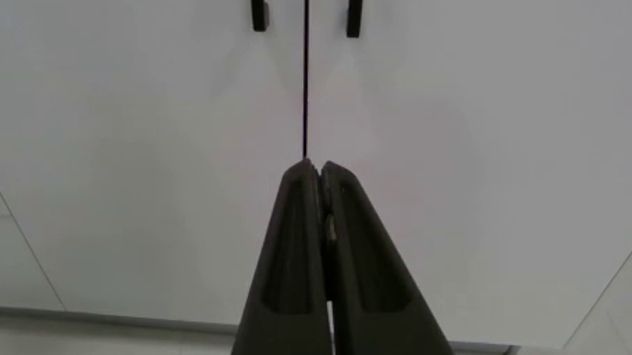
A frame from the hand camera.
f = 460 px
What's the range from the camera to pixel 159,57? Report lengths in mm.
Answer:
I'd estimate 428mm.
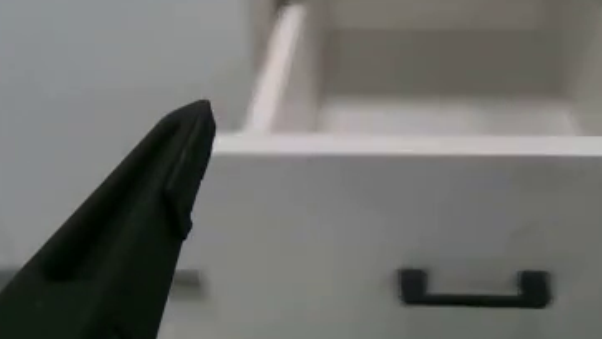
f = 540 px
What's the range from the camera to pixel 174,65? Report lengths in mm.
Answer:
I'd estimate 558mm.
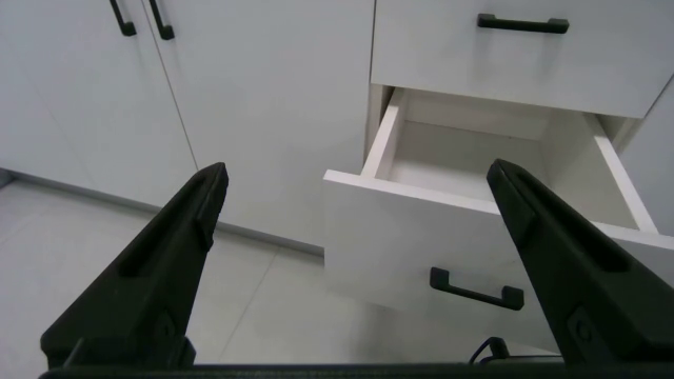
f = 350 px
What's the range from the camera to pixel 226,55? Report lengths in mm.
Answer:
I'd estimate 570mm.
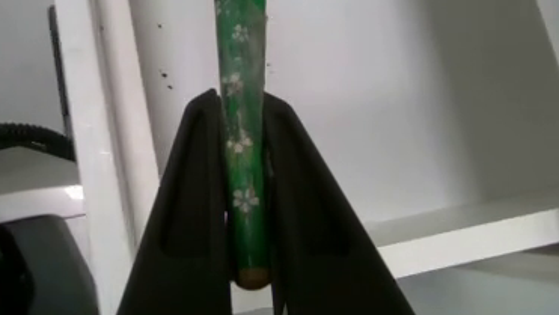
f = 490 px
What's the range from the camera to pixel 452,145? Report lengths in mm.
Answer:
I'd estimate 424mm.
